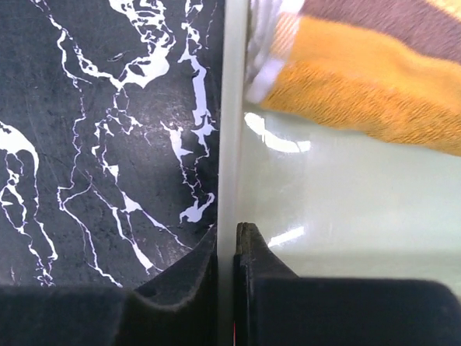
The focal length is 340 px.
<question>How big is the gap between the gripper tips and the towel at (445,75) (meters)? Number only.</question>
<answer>0.118</answer>
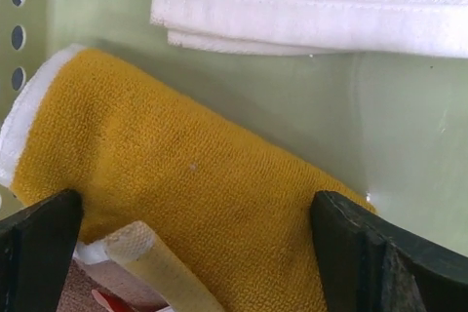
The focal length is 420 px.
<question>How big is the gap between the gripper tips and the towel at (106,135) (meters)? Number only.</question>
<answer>0.037</answer>
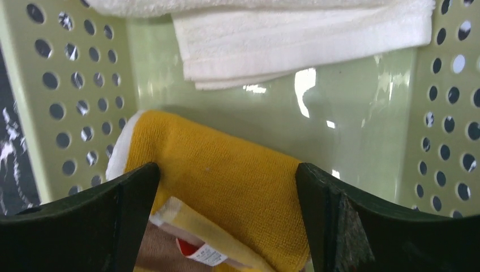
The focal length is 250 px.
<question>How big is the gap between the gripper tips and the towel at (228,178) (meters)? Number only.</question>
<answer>0.011</answer>
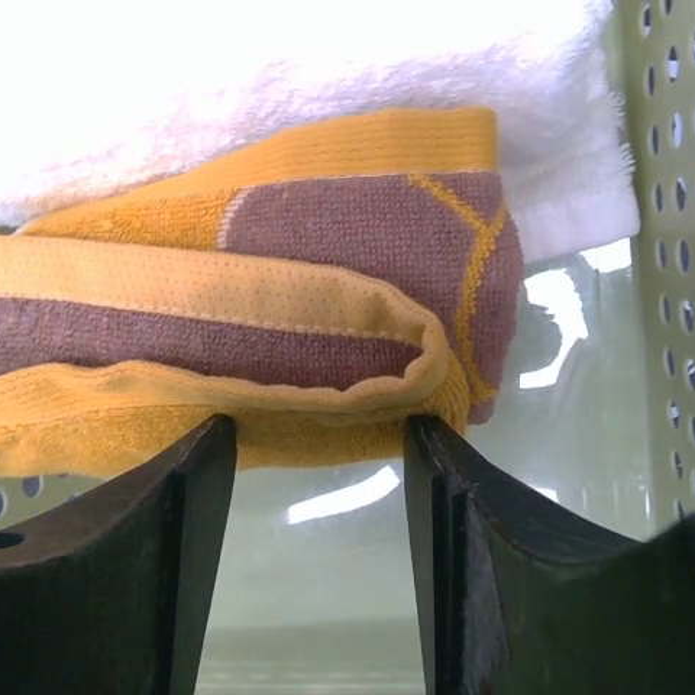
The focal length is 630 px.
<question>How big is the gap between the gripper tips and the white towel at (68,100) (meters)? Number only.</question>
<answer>0.095</answer>
